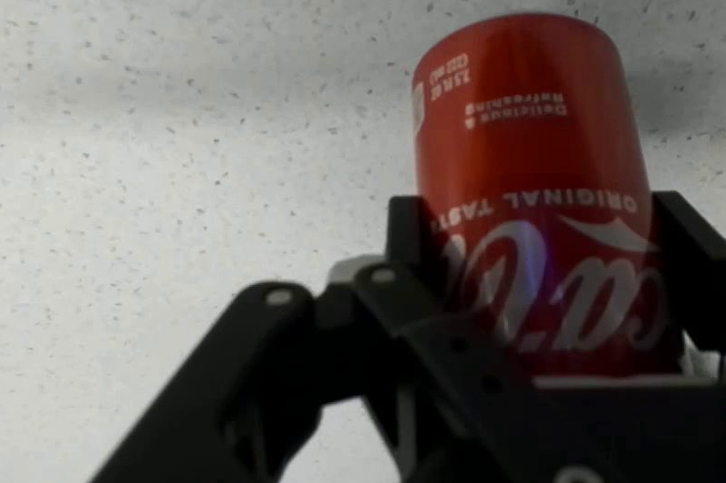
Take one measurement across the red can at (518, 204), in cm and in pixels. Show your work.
Physical size ~ 5.0 cm
Endpoints: (431, 219), (648, 182)
Size in pixels = sqrt((648 - 431)**2 + (219 - 182)**2) = 220 px
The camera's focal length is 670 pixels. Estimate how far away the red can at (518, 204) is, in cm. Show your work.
Depth = focal length * physical size / size in pixels = 670 * 5.0 / 220 = 15.2 cm
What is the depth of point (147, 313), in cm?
33.5
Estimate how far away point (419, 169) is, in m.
0.166
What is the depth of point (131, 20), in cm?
22.1
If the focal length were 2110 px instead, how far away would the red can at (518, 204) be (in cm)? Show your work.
Depth = focal length * physical size / size in pixels = 2110 * 5.0 / 220 = 48.0 cm
